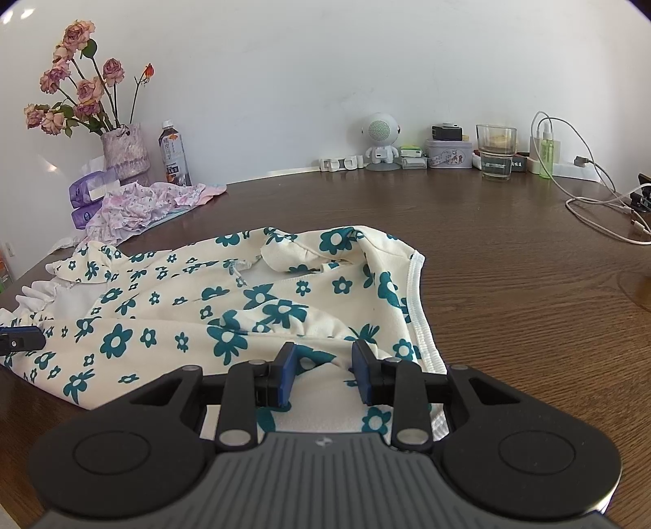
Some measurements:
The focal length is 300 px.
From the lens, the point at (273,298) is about 235 mm away.
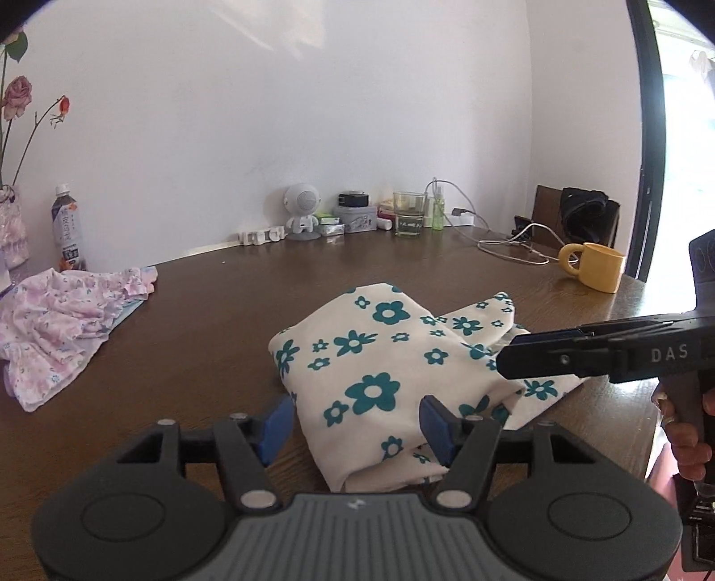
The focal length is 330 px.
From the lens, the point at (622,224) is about 1114 mm away.
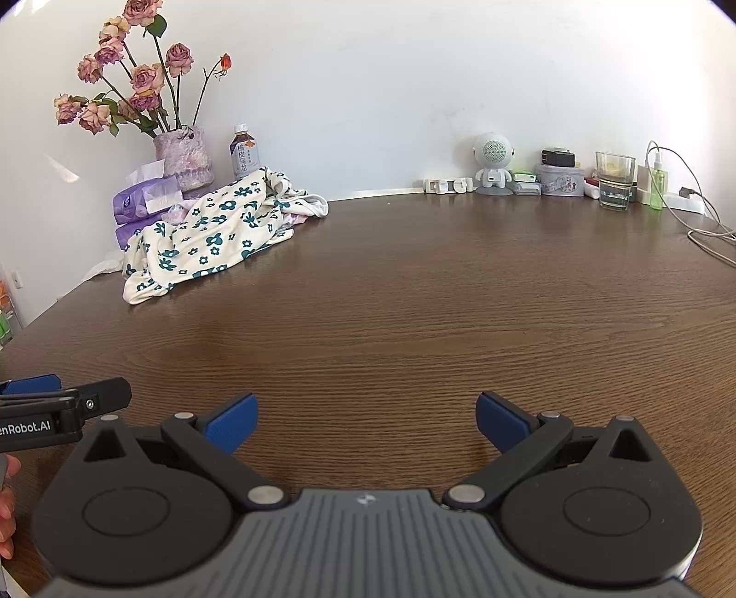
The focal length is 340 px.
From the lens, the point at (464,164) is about 692 mm away.
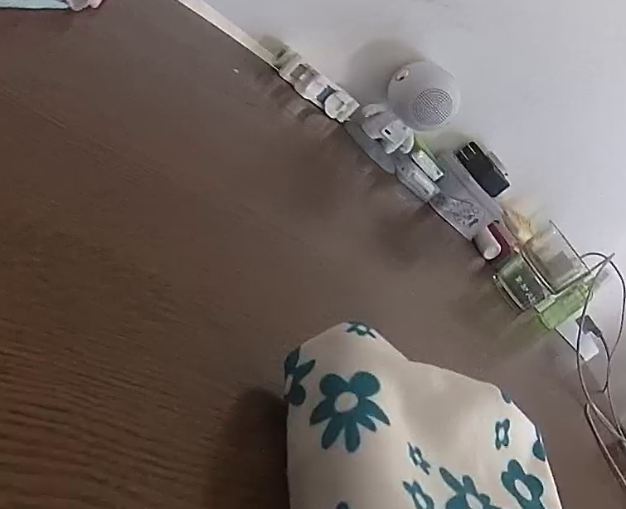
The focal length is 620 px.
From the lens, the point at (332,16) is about 657 mm away.
